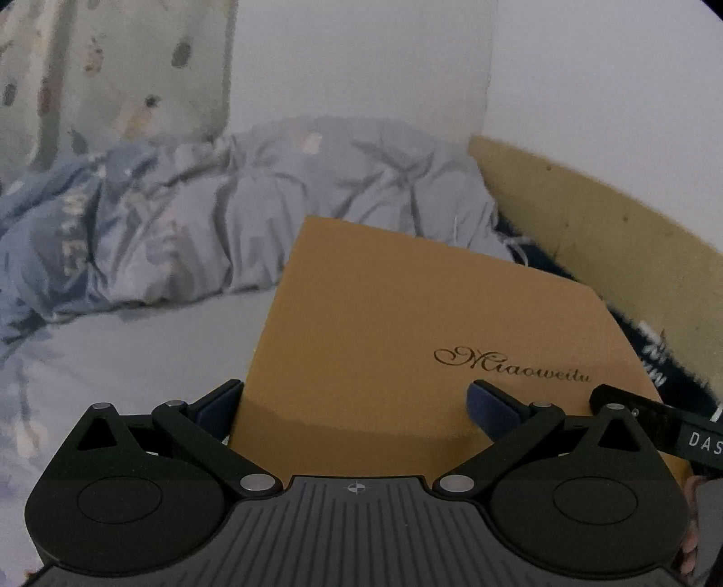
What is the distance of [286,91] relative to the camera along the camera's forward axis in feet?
3.300

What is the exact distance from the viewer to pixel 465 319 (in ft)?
0.613

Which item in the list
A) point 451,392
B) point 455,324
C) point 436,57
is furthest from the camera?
point 436,57

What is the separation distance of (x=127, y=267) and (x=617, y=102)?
4.674 feet

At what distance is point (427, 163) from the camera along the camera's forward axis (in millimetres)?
1024

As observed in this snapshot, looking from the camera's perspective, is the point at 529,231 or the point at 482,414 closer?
the point at 482,414

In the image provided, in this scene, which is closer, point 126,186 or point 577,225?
point 126,186

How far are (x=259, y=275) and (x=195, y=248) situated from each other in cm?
16.6

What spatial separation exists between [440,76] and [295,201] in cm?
88.6

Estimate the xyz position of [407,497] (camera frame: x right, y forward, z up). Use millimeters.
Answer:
(9, 57, -38)

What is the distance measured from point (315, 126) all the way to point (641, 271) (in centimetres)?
107.2

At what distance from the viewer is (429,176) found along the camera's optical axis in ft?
3.318

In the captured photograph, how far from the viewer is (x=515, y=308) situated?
0.208m

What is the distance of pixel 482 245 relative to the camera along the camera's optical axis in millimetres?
926

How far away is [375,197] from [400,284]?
71.6 cm

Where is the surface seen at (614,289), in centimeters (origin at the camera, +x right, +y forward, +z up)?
(76.2, 79.9, 4.1)

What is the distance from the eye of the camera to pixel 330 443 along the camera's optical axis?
0.116 meters

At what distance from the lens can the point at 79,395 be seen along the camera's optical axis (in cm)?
42.4

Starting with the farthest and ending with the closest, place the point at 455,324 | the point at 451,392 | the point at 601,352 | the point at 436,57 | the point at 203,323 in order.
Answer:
the point at 436,57 → the point at 203,323 → the point at 601,352 → the point at 455,324 → the point at 451,392

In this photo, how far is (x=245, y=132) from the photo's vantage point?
101.8 cm

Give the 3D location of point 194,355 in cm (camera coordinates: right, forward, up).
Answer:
(-30.5, 57.4, -9.6)

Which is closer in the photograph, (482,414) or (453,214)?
(482,414)

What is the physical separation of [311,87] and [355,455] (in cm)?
123.7
